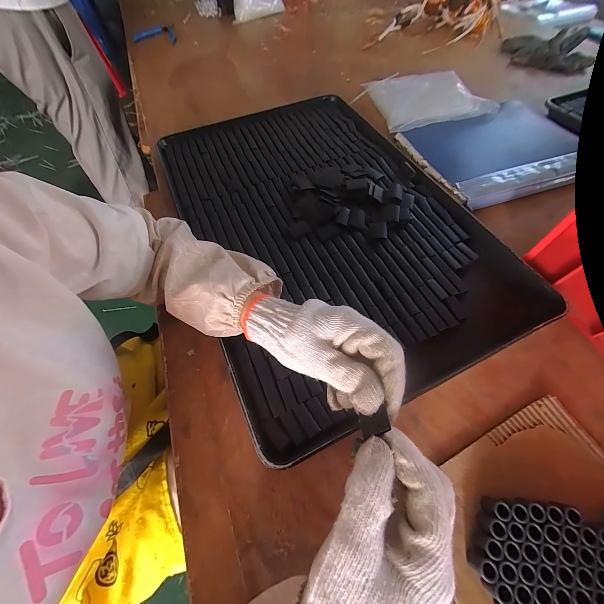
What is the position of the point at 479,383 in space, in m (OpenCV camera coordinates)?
(0.201, 0.092, 0.293)

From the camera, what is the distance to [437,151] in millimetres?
475

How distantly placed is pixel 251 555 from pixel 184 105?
972 mm

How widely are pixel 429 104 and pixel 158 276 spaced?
0.592 metres

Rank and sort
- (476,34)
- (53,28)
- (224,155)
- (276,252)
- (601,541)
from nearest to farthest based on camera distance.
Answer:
(601,541)
(276,252)
(224,155)
(53,28)
(476,34)

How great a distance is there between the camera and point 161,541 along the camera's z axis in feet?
0.977

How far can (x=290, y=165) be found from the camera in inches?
18.28

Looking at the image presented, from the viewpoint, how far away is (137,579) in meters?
0.303

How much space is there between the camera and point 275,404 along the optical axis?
270 millimetres

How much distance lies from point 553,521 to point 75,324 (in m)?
0.439

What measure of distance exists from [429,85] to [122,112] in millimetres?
891

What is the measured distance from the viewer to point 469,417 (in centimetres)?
27.5

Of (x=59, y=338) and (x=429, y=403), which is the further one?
(x=429, y=403)

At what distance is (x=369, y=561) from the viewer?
135 millimetres

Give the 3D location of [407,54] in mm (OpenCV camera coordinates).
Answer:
(298, -697, 726)

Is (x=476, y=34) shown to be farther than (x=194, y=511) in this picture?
Yes

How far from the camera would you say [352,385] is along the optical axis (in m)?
0.189

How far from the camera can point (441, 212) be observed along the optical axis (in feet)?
1.314

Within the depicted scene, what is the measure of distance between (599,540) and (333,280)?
0.330m

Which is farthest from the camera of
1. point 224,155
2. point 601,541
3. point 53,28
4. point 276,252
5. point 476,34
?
point 476,34

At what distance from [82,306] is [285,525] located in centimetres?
27.0

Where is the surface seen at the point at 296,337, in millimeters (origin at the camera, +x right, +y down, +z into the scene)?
(-4, 28, 202)

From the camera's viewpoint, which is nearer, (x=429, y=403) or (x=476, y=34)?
(x=429, y=403)
